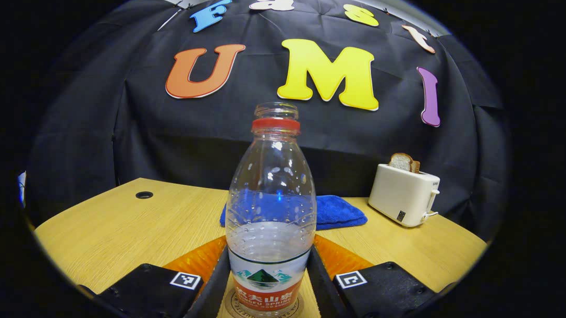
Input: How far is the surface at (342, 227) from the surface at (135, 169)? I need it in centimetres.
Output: About 69.8 cm.
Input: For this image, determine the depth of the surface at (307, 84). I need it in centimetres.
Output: Roughly 44.4 cm.
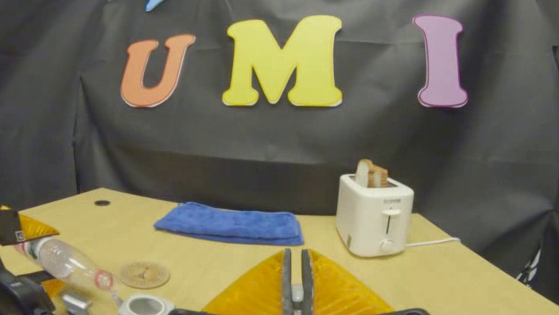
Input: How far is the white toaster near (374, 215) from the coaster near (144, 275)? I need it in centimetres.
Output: About 43.1 cm.
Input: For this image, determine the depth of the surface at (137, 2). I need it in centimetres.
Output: Roughly 89.3 cm.
